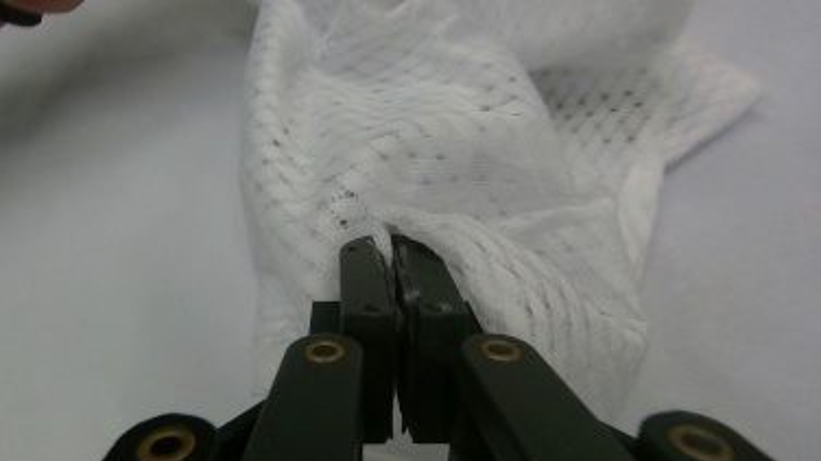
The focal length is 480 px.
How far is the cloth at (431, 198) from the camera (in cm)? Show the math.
Actual size ≈ 12.5 cm
Endpoints: (244, 189), (654, 209)
Apparent size = sqrt((654 - 244)^2 + (209 - 189)^2) = 410 px
Depth = focal length * actual size / apparent size = 480 * 12.5 / 410 = 14.6 cm
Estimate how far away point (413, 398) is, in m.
0.08
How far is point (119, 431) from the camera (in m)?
0.15
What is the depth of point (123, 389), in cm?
16.2
